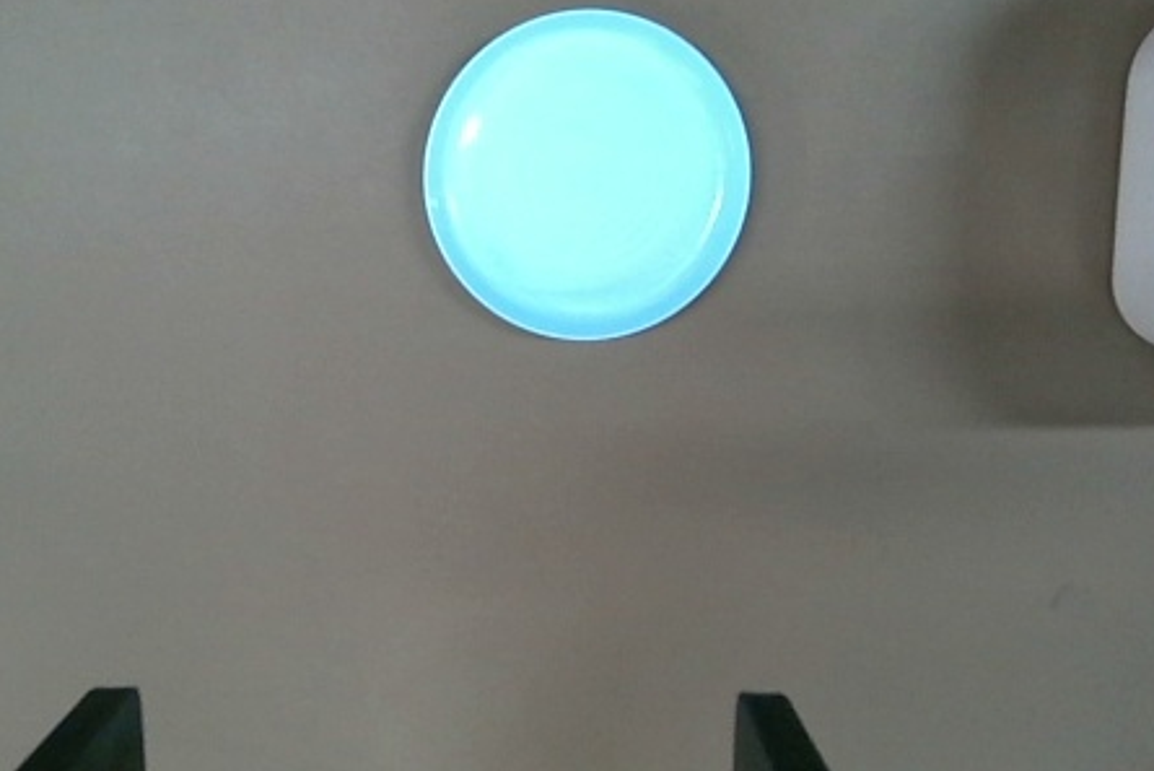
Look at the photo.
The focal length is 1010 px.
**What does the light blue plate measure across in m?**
I'd estimate 0.187 meters.

